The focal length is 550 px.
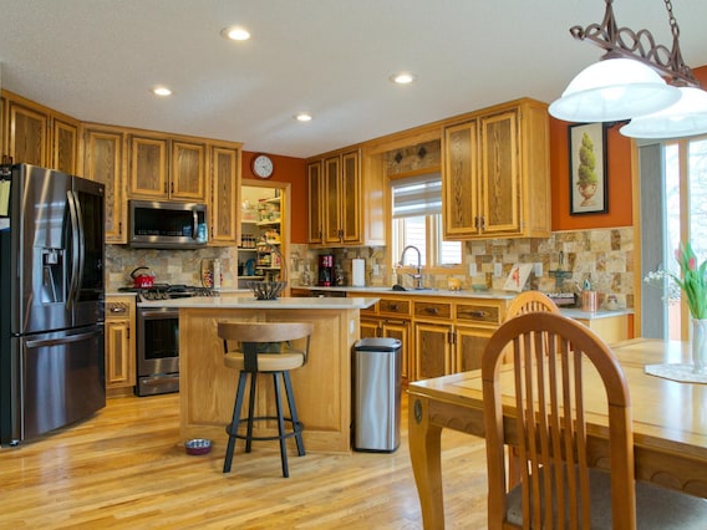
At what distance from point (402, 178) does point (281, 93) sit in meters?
2.05

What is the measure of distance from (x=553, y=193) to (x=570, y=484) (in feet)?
11.5

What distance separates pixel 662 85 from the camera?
1.57m

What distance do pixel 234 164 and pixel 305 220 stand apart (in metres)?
1.19

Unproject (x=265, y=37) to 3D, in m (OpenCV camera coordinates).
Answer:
(-0.50, -1.30, 3.13)

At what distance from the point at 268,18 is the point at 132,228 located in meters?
2.82

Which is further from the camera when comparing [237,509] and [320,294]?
[320,294]

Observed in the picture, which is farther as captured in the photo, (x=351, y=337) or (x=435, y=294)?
(x=435, y=294)

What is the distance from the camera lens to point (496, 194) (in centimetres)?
443

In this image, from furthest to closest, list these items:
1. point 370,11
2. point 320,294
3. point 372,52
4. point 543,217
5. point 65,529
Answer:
point 320,294 → point 543,217 → point 372,52 → point 370,11 → point 65,529

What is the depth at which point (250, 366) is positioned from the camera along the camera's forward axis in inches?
112

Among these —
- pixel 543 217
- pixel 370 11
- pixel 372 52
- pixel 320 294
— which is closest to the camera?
pixel 370 11

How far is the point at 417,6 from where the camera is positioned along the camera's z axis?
2785 millimetres

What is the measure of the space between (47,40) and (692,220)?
4164 millimetres

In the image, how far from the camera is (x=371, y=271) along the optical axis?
6185 mm

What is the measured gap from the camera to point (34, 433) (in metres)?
3.40

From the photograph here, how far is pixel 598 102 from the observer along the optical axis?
1.79 metres

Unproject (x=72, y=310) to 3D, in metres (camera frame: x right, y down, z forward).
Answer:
(-1.91, 0.31, 3.70)

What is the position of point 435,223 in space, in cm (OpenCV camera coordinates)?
(83, -43, 565)

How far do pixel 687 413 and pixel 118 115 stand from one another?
4643 millimetres

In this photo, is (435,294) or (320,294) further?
(320,294)

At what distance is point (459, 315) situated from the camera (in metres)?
4.38

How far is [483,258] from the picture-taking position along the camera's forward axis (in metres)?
4.96
